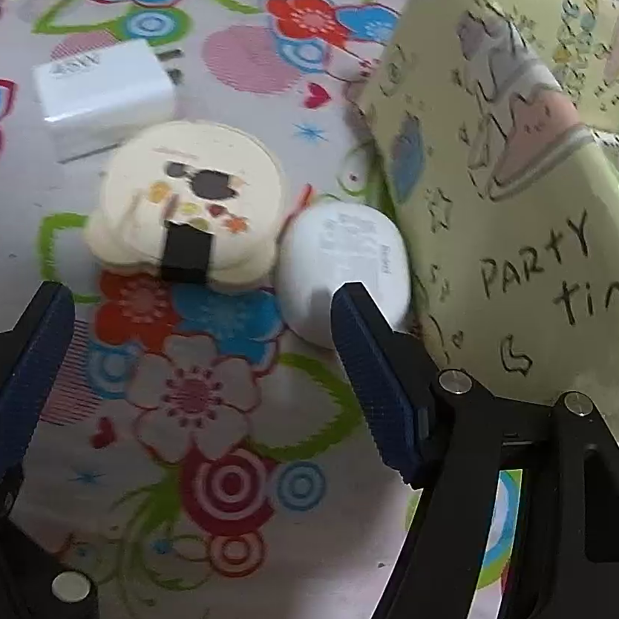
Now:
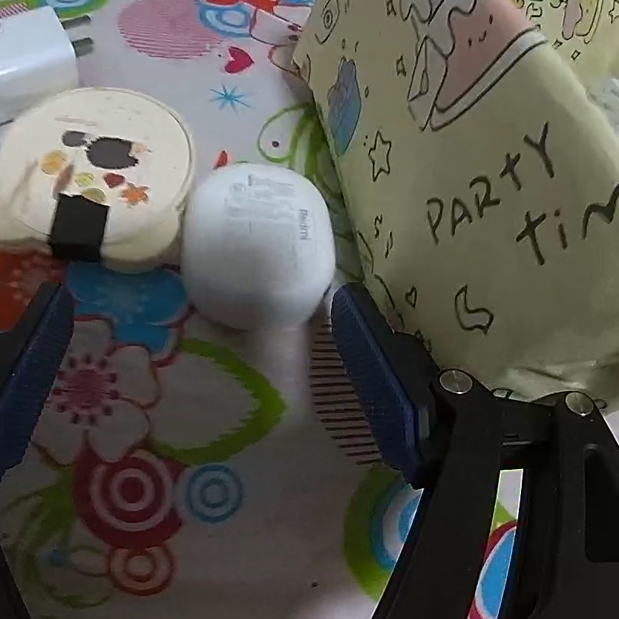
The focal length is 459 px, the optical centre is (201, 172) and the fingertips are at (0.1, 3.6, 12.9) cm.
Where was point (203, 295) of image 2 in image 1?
[297, 316]
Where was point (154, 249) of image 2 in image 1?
[254, 274]
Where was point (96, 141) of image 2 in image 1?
[197, 173]
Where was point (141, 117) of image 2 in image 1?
[236, 151]
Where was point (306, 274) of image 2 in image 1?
[386, 301]
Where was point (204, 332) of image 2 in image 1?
[298, 348]
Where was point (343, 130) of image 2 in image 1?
[405, 179]
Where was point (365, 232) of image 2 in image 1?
[421, 276]
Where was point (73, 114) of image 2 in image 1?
[173, 146]
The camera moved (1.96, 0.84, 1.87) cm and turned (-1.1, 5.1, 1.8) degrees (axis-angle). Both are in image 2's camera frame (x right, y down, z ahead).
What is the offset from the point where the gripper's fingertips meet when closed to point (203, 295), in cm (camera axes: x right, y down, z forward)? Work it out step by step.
Same point in image 1: (297, 316)
Lens distortion: too large to triangulate
Depth ≈ 12.6 cm
Right of the camera = (x - centre x) · depth / focal length = (203 - 201) · 12.6 / 459 = 0.1 cm
Down from the camera = (y - centre y) · depth / focal length = (295 - 172) · 12.6 / 459 = 3.4 cm
Offset = (right, down, depth) - fingertips = (0.1, 3.4, 12.6) - (0.1, 3.6, 12.9) = (0.0, -0.2, -0.3) cm
Is that point where the fingertips would close? yes
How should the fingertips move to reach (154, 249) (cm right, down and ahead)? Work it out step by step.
Same point in image 1: (254, 274)
Lens distortion: small
Without the rotation = (254, 274) rotated by (1.1, -5.1, -1.8) degrees = (216, 263)
Disparity in x = 216 - 154 = 62 px
Pixels from centre = 216 - 201 = 15 px
Depth = (focal length · move right - pixels from centre · move ahead) / disparity = (459 · 1.96 - 15 · 1.87) / 62 = (899.64 - 28.05) / 62 = 871.59 / 62 = 14.1 cm
Right of the camera = (x - centre x) · depth / focal length = (154 - 201) · 14.1 / 459 = -1.4 cm
Down from the camera = (y - centre y) · depth / focal length = (249 - 172) · 14.1 / 459 = 2.4 cm
Offset = (right, down, depth) - fingertips = (-1.4, 2.4, 14.1) - (0.1, 3.6, 12.9) = (-1.5, -1.2, 1.2) cm
Is that point where the fingertips would close? maybe
